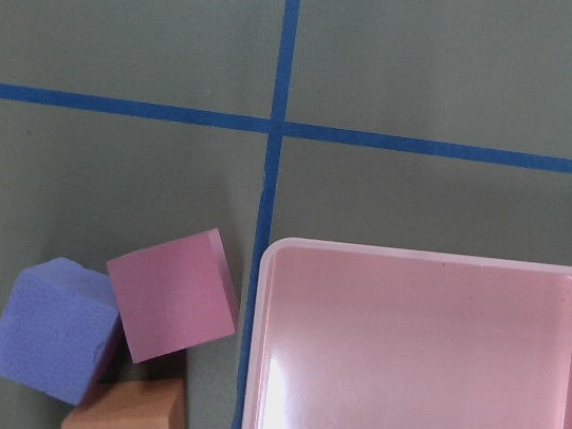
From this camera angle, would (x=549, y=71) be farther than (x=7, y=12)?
Yes

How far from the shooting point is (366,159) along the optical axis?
342 millimetres

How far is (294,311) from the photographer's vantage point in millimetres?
341

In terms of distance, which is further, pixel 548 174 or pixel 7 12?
pixel 548 174

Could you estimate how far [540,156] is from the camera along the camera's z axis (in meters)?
0.35

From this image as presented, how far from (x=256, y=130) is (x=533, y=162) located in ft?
0.66

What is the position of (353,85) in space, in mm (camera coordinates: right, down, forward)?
(48, -91, 340)

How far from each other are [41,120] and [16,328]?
138 mm

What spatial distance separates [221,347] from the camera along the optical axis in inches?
13.42

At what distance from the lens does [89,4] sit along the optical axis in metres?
0.33

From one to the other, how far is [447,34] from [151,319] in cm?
27.6

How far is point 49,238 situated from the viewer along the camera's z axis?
332 millimetres

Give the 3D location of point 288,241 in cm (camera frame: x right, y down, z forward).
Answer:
(0.1, 1.3, 23.9)

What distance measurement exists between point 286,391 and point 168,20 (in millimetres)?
269

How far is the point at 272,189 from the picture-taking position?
33.9 cm

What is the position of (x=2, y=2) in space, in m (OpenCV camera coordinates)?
(-0.191, -0.143, 0.324)

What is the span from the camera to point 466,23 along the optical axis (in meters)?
0.34

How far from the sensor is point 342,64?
339 millimetres

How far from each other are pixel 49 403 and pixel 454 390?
281mm

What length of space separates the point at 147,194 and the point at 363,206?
15.0cm
